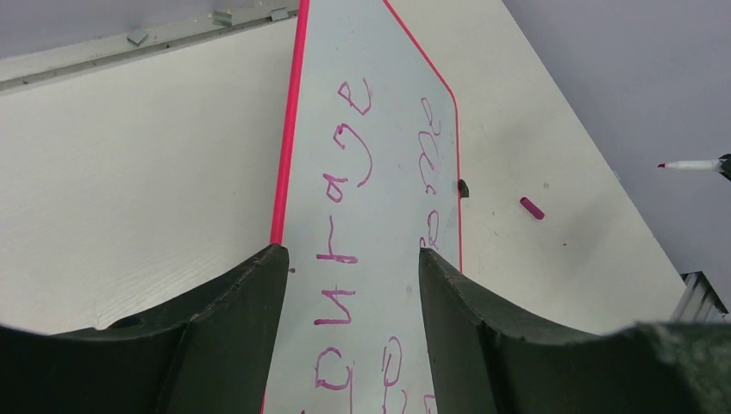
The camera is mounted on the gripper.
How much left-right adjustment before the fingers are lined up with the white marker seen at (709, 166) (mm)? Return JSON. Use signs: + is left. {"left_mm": -288}
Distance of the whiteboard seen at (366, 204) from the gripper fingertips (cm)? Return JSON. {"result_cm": 13.9}
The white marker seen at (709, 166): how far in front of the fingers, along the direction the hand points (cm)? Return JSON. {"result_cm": 14.3}
